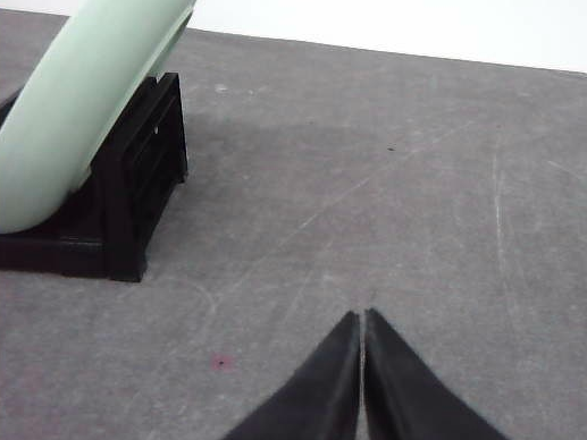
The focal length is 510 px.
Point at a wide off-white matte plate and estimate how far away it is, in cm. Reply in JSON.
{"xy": [115, 44], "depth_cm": 20.5}
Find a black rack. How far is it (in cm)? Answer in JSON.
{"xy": [97, 237], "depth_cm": 27.4}
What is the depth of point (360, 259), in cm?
32.1
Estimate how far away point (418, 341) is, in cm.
26.9
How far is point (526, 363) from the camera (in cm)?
26.6
